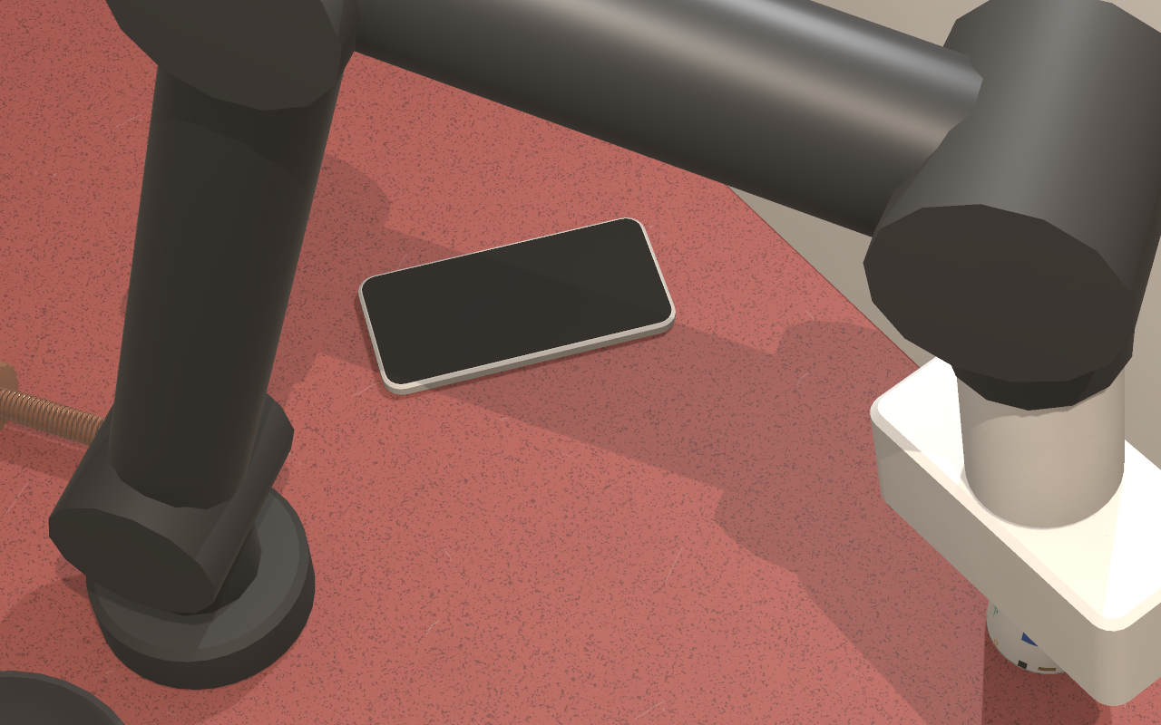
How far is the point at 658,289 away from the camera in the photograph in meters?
1.229

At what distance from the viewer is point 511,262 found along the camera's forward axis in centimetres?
124.2

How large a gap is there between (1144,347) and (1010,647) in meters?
0.284

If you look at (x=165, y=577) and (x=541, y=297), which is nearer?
(x=165, y=577)

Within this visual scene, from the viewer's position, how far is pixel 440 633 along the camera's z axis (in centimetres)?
112.6

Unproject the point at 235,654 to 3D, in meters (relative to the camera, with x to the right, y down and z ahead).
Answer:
(-0.157, 0.133, 1.089)

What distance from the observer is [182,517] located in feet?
3.316

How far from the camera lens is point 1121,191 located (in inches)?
26.42

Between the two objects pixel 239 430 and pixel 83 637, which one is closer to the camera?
pixel 239 430

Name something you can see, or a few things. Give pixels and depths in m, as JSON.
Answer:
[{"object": "bolt", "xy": [43, 411], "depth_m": 1.172}]

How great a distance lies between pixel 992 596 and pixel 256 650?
0.388 m

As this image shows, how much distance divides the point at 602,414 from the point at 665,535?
0.251 ft

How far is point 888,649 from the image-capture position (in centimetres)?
111.6

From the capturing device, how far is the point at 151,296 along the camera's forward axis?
0.883 meters

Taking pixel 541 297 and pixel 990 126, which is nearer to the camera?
pixel 990 126

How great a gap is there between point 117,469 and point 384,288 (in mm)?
255

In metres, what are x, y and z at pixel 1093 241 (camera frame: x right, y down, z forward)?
(0.141, -0.033, 0.658)

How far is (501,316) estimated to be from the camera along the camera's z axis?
1.222 metres
